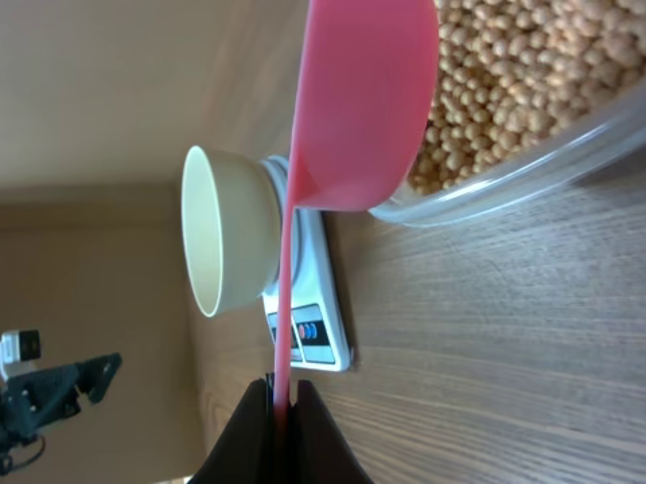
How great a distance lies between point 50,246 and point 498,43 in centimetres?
114.6

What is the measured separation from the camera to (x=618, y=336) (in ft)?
0.615

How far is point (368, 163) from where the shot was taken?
0.114m

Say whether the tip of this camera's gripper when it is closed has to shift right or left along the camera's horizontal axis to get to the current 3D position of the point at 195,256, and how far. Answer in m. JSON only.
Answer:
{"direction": "left", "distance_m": 0.137}

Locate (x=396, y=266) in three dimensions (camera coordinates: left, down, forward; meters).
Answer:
(-0.051, 0.018, 0.315)

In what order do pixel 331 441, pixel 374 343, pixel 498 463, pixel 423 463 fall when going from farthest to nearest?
pixel 374 343
pixel 423 463
pixel 498 463
pixel 331 441

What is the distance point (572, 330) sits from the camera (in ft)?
0.670

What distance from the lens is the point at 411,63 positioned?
106 mm

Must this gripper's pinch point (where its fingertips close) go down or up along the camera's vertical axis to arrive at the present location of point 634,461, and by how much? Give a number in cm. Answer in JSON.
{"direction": "down", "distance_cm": 5.4}

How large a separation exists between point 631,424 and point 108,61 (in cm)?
74.6

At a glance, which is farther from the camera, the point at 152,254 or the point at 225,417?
the point at 152,254

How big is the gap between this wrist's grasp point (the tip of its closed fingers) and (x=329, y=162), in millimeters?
58

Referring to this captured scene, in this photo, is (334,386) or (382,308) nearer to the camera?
(382,308)

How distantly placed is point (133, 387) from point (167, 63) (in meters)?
0.789

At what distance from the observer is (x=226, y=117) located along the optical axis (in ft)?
2.198

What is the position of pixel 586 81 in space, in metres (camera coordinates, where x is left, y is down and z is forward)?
(-0.085, -0.052, 0.149)

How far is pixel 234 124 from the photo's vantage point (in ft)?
2.090

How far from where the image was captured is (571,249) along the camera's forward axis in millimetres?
202

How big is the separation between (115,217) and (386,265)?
991 mm

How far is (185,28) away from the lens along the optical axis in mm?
626

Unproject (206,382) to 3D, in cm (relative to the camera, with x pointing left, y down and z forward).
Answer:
(27.4, 33.0, 100.3)

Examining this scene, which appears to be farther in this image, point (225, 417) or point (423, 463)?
point (225, 417)

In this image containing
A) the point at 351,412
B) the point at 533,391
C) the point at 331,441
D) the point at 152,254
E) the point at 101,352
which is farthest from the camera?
the point at 152,254

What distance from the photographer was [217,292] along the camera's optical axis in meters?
0.461

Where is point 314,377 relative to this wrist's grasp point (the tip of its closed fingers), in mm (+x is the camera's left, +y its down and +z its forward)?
(1, 107, 363)

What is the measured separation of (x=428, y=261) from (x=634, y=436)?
0.132 meters

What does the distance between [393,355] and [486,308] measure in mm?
101
